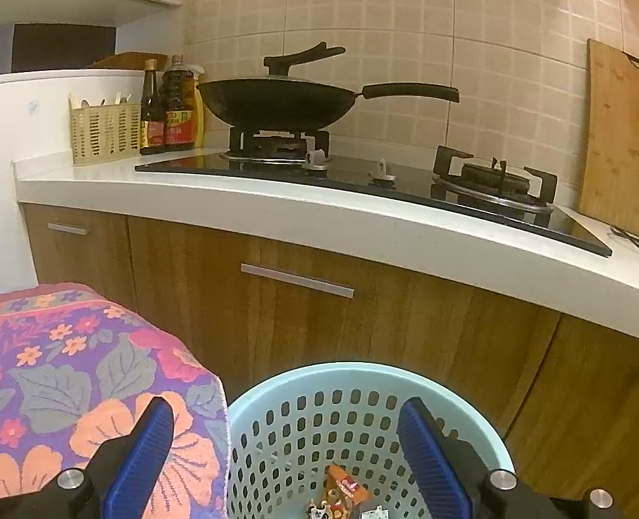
For the point at <565, 82> versus the point at <46, 505>, closer to the camera is the point at <46, 505>.
Measured from the camera, the point at <280, 212> is 0.404 metres away.
The range from the camera to the point at <282, 148> is 0.694 metres.
The range from the camera to the point at <395, 363> is 0.423 metres.
From the viewpoint of this photo, the point at <231, 32> is 0.952 metres away.
Looking through the camera, the point at <417, 293> is about 0.388 metres away.
The vector from the point at <280, 212> to the point at <565, 82> has a length of 0.794 metres.
